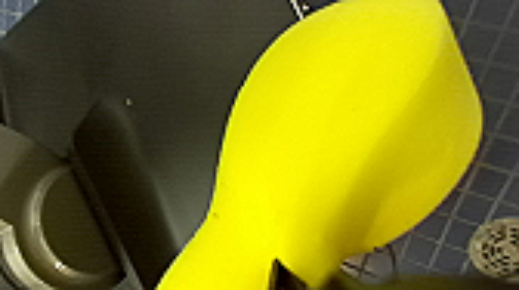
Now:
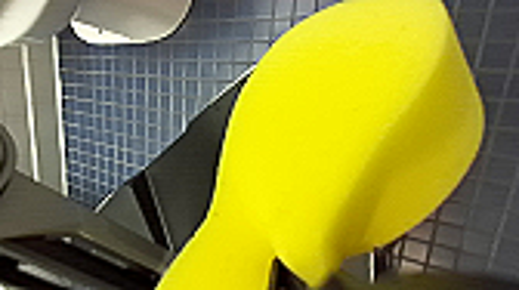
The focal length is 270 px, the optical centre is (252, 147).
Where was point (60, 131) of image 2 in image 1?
out of view
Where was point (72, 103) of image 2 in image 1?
out of view
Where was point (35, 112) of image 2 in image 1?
out of view
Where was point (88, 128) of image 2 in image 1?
out of view
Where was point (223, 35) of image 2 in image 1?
out of view
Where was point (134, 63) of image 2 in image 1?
out of view
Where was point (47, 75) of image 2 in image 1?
out of view
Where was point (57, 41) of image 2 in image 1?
out of view
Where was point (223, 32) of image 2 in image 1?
out of view
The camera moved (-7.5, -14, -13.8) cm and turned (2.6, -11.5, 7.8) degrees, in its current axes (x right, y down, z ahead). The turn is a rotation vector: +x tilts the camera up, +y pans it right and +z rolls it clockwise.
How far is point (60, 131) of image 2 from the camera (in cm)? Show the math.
Match in image 1: out of view, so can't triangulate
Estimated depth: about 106.7 cm
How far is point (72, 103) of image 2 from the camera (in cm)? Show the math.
Match in image 1: out of view, so can't triangulate
Estimated depth: about 102.5 cm
